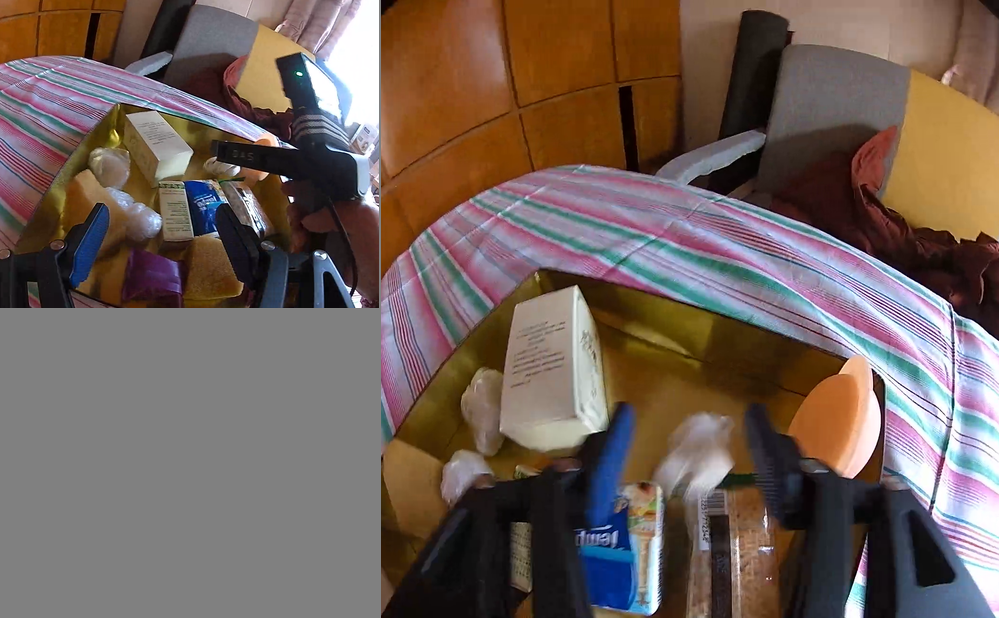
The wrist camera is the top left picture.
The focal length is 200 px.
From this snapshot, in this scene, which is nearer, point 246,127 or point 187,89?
point 246,127

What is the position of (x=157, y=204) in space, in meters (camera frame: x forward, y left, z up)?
(0.199, 0.032, -0.053)

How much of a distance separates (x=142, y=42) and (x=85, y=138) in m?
1.242

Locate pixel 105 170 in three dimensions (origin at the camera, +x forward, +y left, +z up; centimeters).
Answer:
(20.9, 9.5, -1.9)

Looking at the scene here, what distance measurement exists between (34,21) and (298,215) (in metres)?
0.940

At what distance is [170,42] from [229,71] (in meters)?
0.412

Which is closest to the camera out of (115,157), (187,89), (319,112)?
(319,112)

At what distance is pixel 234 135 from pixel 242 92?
0.733 metres

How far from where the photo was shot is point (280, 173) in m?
0.128

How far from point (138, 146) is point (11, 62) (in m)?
0.579

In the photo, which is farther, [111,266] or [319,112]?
[111,266]

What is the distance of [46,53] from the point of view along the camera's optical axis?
0.608 meters

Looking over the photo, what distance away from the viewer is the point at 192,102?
0.478 meters

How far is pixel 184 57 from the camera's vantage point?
94.6cm

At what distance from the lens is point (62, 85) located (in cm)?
36.9

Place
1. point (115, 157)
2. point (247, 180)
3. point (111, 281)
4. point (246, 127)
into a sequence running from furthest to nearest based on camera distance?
1. point (246, 127)
2. point (247, 180)
3. point (115, 157)
4. point (111, 281)

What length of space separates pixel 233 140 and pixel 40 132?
0.321m

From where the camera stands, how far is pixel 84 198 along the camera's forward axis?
13.2 centimetres

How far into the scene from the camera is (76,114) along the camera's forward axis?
12.12 inches

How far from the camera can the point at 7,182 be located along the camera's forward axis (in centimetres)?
15.9

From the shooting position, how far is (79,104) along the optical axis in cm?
33.3

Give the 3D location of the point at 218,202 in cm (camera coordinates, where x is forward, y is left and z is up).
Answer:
(22.2, -3.5, -5.6)

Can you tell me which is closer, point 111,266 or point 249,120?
point 111,266
